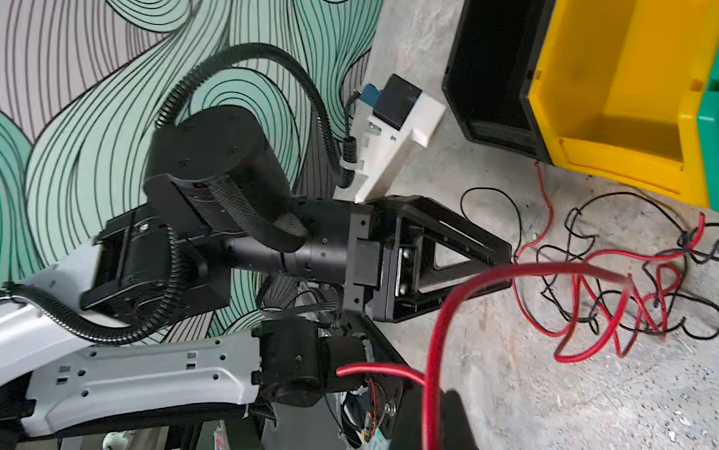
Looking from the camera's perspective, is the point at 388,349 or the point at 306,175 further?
the point at 306,175

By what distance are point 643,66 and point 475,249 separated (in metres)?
0.193

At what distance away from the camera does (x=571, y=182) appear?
1.142 feet

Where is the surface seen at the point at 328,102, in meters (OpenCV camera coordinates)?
(-0.052, -0.218, 0.814)

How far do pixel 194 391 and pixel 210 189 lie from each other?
11.90 inches

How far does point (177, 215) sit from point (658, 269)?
1.047 feet

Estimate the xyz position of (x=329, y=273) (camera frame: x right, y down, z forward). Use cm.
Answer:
(-1.7, 2.9, 31.2)

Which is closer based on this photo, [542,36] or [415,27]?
[542,36]

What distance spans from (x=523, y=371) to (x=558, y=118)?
0.681ft

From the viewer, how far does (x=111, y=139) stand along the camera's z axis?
71.0 cm

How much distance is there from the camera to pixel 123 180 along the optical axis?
0.732m

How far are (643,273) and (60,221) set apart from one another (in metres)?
0.764

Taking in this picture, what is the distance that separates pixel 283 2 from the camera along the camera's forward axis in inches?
28.85

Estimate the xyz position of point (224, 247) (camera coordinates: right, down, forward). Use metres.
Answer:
(-0.092, 0.012, 0.332)

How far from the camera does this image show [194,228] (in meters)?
0.304

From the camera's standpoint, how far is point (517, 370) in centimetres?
38.4

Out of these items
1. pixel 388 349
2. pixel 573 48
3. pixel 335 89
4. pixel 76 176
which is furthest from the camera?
pixel 335 89

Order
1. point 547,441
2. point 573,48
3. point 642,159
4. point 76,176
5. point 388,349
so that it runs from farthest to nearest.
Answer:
point 76,176, point 388,349, point 547,441, point 573,48, point 642,159

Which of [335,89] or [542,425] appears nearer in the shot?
[542,425]

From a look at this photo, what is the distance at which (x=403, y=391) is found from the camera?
20.53 inches

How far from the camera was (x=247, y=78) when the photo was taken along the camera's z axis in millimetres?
750

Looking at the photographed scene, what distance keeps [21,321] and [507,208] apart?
39.1 centimetres

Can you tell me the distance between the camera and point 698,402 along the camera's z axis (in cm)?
25.4
